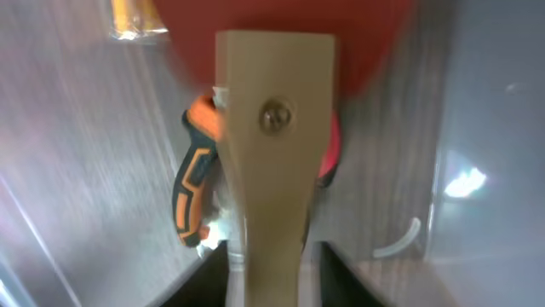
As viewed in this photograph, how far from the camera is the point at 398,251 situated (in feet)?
0.618

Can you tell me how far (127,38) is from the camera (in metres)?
0.151

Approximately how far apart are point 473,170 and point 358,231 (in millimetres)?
77

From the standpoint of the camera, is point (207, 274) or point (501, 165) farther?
point (501, 165)

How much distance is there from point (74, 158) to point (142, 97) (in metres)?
0.070

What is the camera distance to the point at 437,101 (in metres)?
0.148

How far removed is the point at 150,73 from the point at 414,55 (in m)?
0.143

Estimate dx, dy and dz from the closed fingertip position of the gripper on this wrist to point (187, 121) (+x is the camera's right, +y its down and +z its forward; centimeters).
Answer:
(-3.9, -4.9, 3.6)

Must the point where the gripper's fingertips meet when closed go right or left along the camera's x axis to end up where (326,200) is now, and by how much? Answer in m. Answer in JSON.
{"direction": "right", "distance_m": 0.037}

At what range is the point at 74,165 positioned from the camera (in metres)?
0.187

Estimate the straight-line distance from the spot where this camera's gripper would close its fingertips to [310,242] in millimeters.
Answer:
106

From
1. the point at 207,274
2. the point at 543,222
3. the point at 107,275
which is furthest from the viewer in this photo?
the point at 107,275

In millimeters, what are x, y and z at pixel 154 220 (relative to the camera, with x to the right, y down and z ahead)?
(-83, 49, 198)

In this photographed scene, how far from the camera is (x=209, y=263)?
74mm

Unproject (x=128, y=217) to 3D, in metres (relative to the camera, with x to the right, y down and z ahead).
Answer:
(-0.103, 0.047, 0.200)

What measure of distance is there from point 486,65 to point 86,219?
273 mm

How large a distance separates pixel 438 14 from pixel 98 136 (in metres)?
0.205

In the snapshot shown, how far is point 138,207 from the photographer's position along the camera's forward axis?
0.641 ft

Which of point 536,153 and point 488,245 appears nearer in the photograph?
point 536,153

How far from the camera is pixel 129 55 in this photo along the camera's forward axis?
154 mm

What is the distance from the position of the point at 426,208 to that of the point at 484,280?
0.253 ft

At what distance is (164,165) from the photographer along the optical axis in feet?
0.590

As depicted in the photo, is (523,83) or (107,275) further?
(107,275)

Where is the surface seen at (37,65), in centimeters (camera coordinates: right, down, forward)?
(-13.7, -5.2, 16.2)

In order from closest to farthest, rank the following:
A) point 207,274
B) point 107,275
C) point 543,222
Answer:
point 207,274 < point 543,222 < point 107,275

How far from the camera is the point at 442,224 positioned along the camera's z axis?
0.582ft

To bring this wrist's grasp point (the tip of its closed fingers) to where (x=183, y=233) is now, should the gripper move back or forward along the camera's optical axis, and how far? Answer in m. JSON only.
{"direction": "forward", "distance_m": 0.072}
